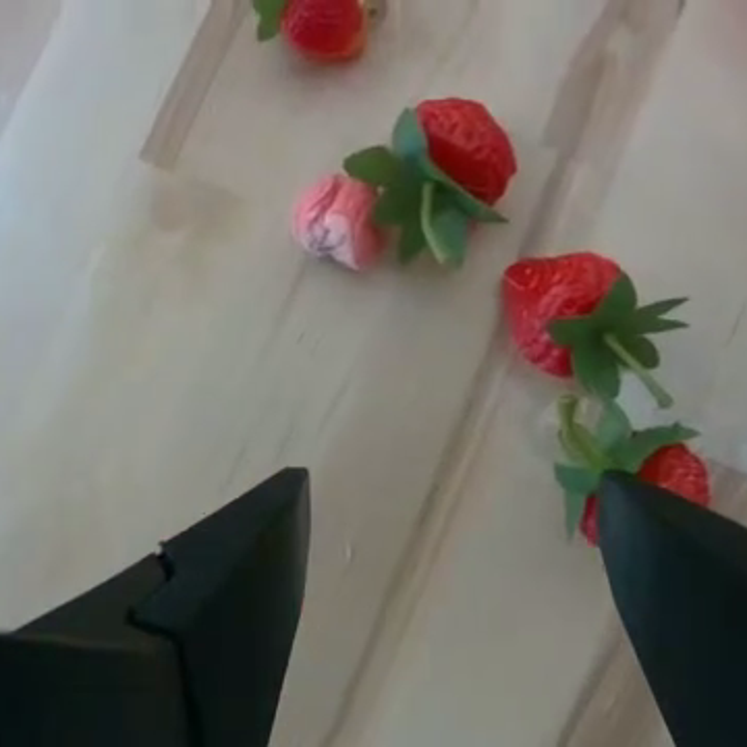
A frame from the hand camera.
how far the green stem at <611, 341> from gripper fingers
7.5 centimeters
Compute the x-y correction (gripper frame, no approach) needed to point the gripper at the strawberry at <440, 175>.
right 0.1 centimeters and up 4.6 centimeters
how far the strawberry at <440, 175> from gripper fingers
9.0 centimeters
